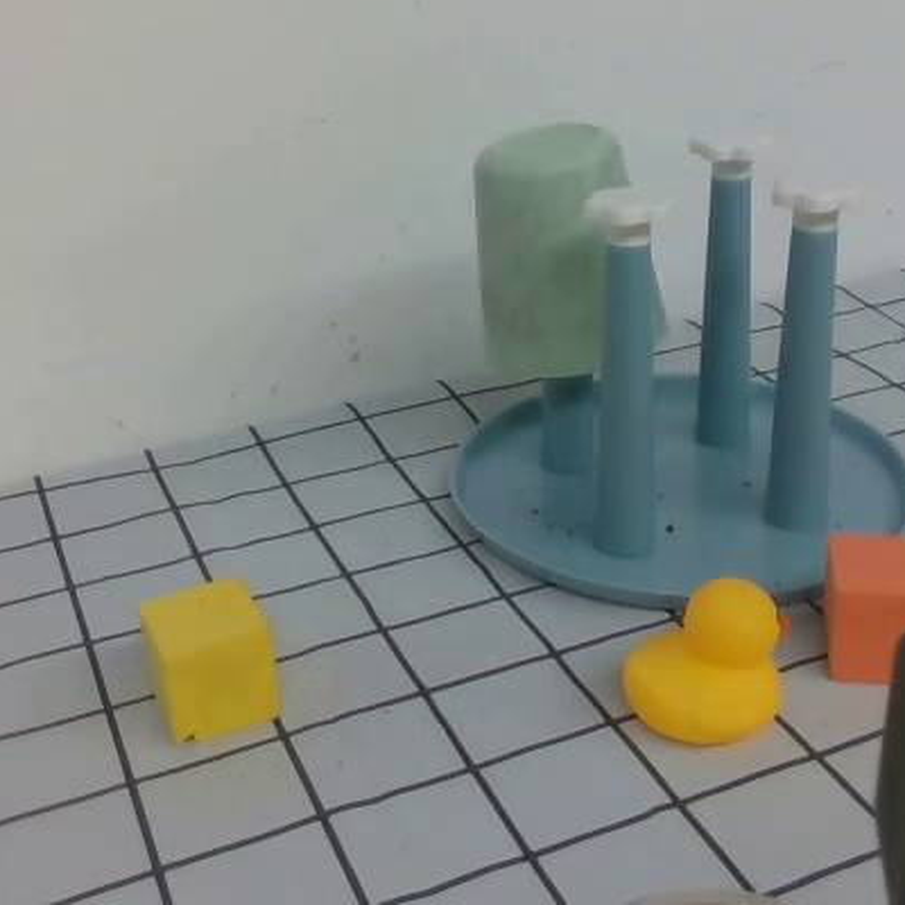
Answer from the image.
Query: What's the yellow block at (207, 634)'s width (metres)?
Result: 0.037 m
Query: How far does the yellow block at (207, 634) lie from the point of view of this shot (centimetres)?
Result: 42.5 cm
